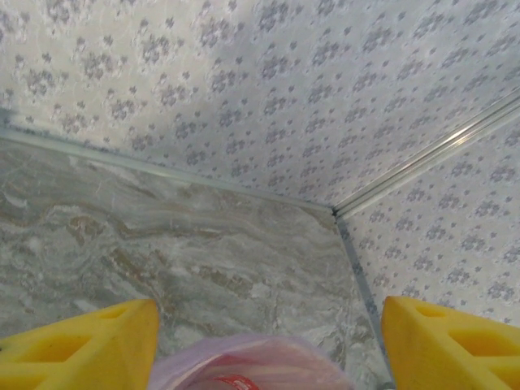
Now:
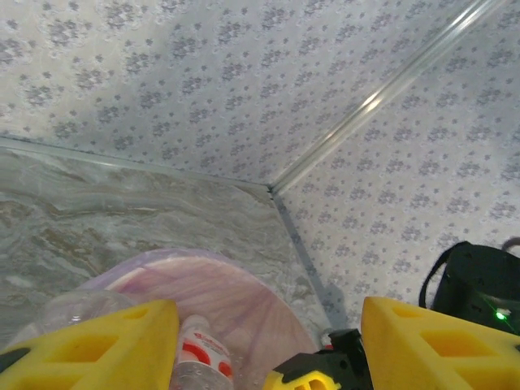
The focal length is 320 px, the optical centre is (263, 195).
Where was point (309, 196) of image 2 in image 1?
[378, 226]
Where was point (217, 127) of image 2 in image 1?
[292, 148]
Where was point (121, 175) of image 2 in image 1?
[190, 191]
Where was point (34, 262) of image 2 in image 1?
[102, 285]
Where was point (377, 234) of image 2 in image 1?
[456, 283]
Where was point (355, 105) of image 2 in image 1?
[446, 134]
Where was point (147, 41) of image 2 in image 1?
[237, 59]
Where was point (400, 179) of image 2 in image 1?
[494, 225]
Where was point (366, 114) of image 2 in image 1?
[457, 144]
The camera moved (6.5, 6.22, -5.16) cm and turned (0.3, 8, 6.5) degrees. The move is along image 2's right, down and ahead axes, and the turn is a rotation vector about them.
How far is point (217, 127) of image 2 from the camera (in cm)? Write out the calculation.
Same point in image 1: (292, 148)
Lens distortion: small
Corrected for the turn = (292, 148) rotated by (-0.3, -8, -6.5) degrees = (242, 149)
Parallax in x = 242 − 217 = 25 px
Pixels from centre = 242 − 263 = -21 px
Depth = (focal length × move right − pixels from centre × move ahead) ÷ parallax = (320 × 6.5 − (-21) × (-5.16)) ÷ 25 = (2080 − 108.36) ÷ 25 = 1971.64 ÷ 25 = 78.9 cm
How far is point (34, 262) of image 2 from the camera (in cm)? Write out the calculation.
Same point in image 1: (102, 285)
Lens distortion: small
Corrected for the turn = (102, 285) rotated by (-0.3, -8, -6.5) degrees = (54, 316)
Parallax in y = 316 − 262 = 54 px
Pixels from centre = 316 − 195 = 121 px
Depth = (focal length × move down − pixels from centre × move ahead) ÷ parallax = (320 × 6.22 − 121 × (-5.16)) ÷ 54 = (1990.4 − (-624.36)) ÷ 54 = 2614.76 ÷ 54 = 48.4 cm
